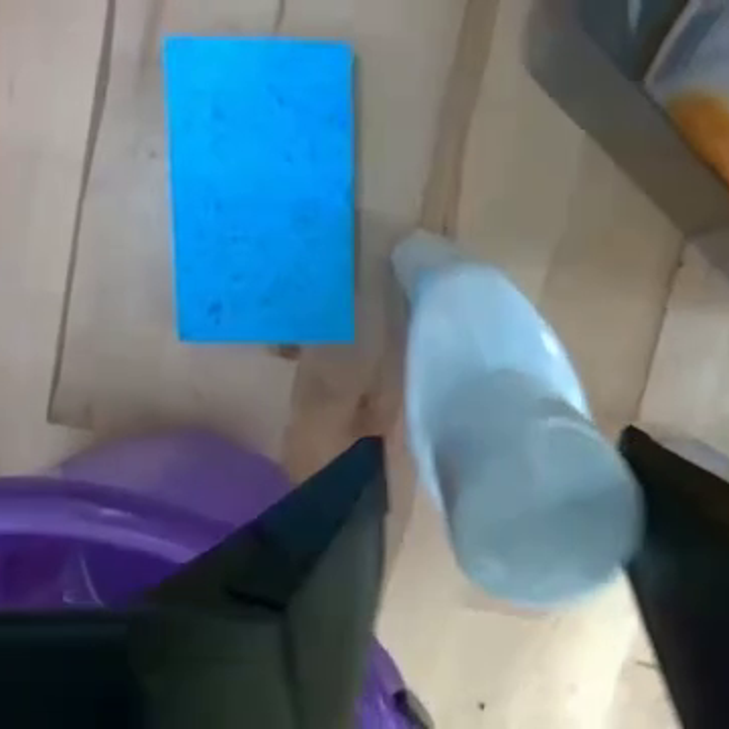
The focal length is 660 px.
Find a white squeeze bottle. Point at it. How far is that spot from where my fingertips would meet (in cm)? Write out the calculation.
Where the fingertips would meet: at (511, 472), depth ≈ 10.9 cm
White squeeze bottle: at (525, 476), depth ≈ 9.2 cm
Forward = object depth - fingertip depth = 9.2 - 10.9 = -1.7 cm
Right of the fingertips ≈ 0.0 cm
Down from the fingertips ≈ -0.2 cm
Distance = √(forward² + right² + down²) = √((-1.7)² + 0.0² + (-0.2)²) = 1.7 cm
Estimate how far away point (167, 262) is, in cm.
24.7
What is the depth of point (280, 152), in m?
0.230
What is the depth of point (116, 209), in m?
0.240
